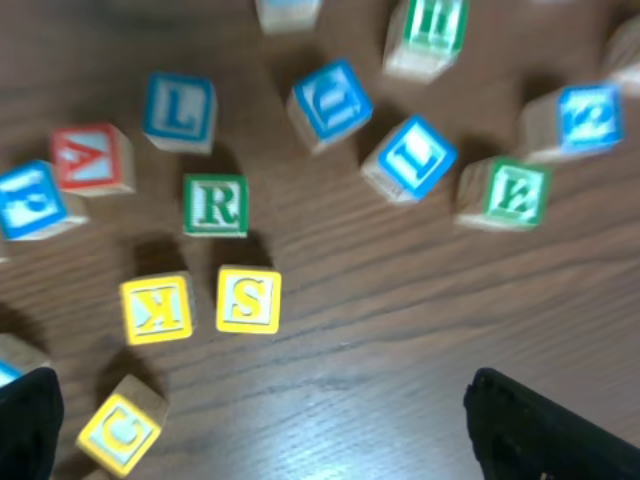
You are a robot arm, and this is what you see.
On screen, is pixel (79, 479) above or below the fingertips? Below.
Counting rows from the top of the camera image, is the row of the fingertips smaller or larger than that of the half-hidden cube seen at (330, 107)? Larger.
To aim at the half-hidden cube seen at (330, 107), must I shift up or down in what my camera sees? Up.
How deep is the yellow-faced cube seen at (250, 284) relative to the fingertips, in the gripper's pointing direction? Around 0.107 m.
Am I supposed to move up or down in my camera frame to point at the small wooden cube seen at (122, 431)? Down.
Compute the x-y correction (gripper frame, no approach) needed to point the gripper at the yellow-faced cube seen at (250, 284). 0.004 m left / 0.038 m down.
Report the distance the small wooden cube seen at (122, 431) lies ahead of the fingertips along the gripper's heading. Around 0.073 m.
